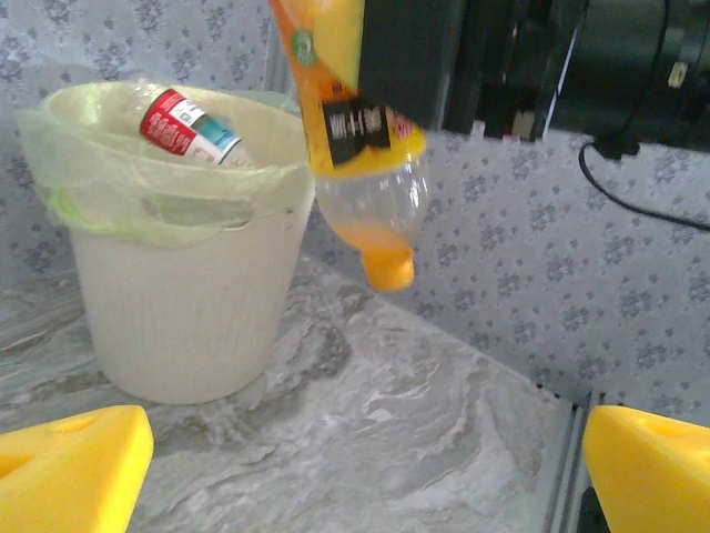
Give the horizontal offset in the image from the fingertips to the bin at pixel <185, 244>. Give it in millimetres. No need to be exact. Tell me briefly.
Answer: It's 152 mm to the left.
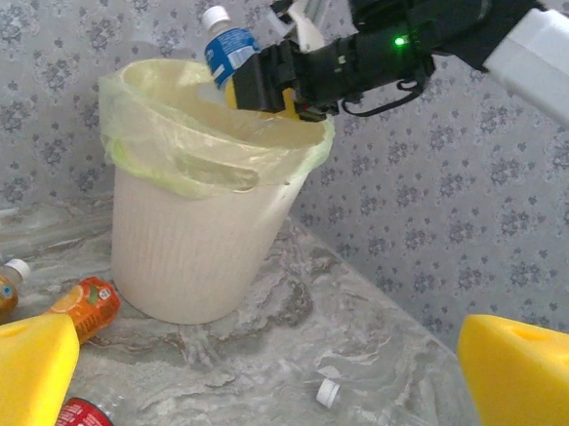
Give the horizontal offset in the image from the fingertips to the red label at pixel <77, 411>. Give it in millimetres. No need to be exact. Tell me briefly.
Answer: It's 173 mm to the left.
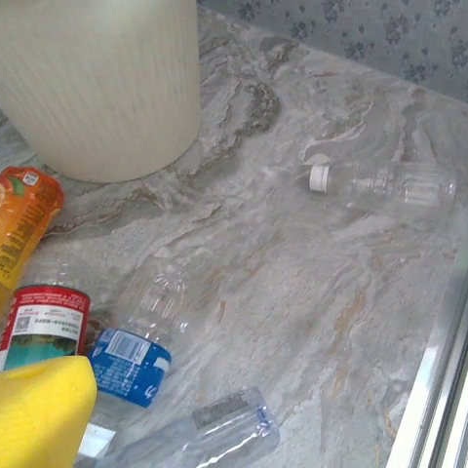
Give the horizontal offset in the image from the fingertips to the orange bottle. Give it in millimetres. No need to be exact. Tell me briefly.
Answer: It's 256 mm to the left.
